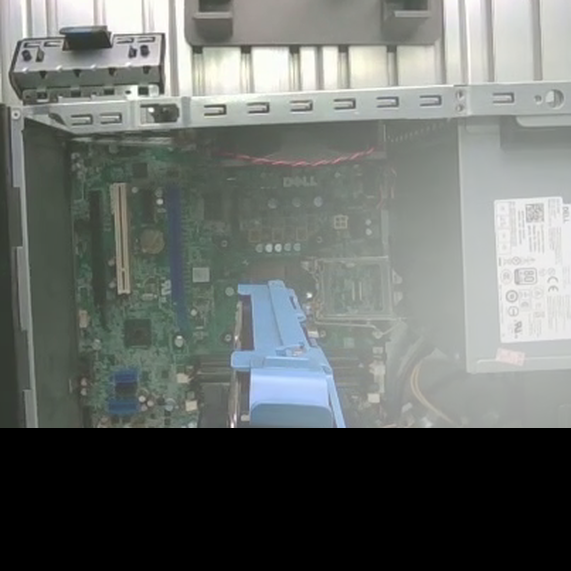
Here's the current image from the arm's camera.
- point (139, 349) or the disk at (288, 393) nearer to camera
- the disk at (288, 393)
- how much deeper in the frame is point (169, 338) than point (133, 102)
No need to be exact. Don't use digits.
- six inches
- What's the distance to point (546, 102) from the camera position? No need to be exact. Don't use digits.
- twelve inches
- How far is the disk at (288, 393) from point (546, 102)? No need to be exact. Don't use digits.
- nine inches
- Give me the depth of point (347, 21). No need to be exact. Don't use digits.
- eighteen inches
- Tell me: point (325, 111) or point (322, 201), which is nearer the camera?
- point (325, 111)
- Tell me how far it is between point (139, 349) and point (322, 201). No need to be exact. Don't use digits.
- seven inches
